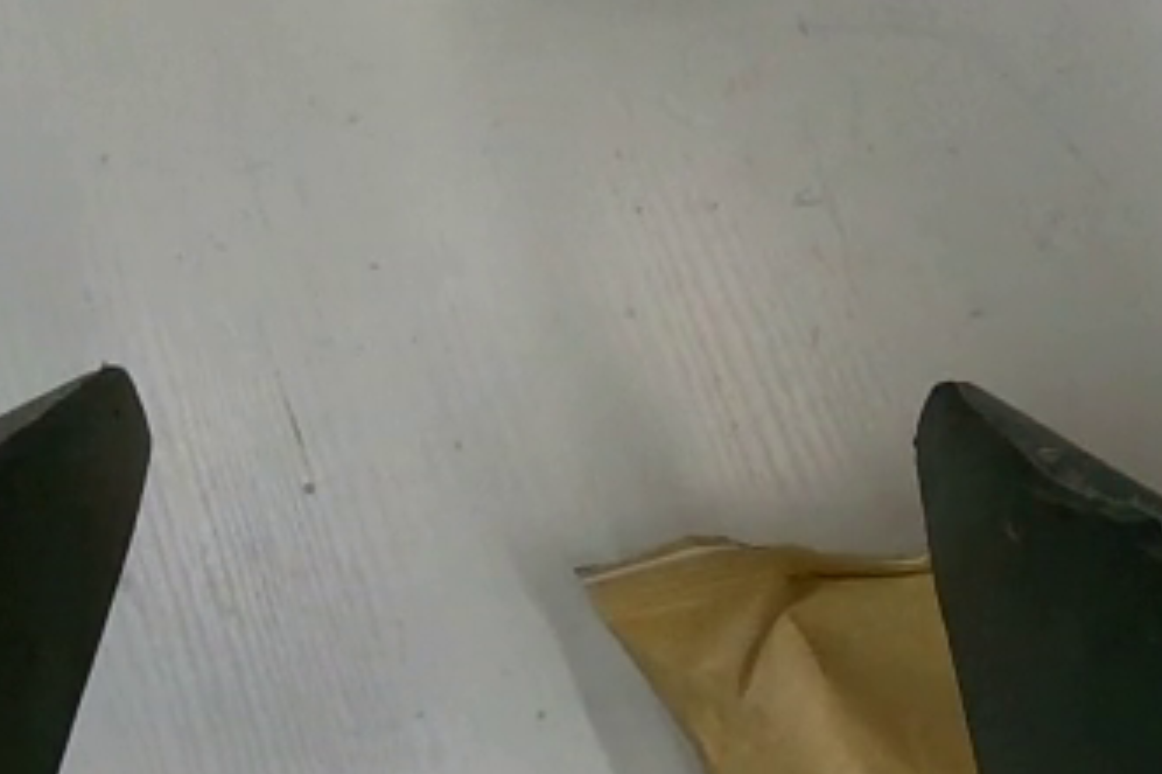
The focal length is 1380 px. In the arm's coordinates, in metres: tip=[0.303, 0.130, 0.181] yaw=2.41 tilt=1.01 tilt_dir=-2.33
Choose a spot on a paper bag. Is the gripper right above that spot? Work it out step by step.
Paper bag: pixel (799, 663)
Going straight down, the gripper lands at: (530, 424)
Offset right in the image ≈ 0.053 m
Offset up in the image ≈ -0.046 m
Image right, in the arm's axes = (cos(yaw), sin(yaw)) = (cos(2.41), sin(2.41)) = (-0.744, 0.668)
Image up, in the arm's axes = (-sin(yaw), cos(yaw)) = (-0.668, -0.744)
Move = offset right * image right + offset up * image up = 0.053 * (-0.744, 0.668) + (-0.046) * (-0.668, -0.744) = (-0.009, 0.070) m
New position = tip + move = (0.303, 0.130) + (-0.009, 0.070) = (0.294, 0.200) m
Length of the move = sqrt((-0.009)^2 + 0.070^2) = 0.071 m
Lined up (within 0.02 m)? 0.071 >= 0.02, so no
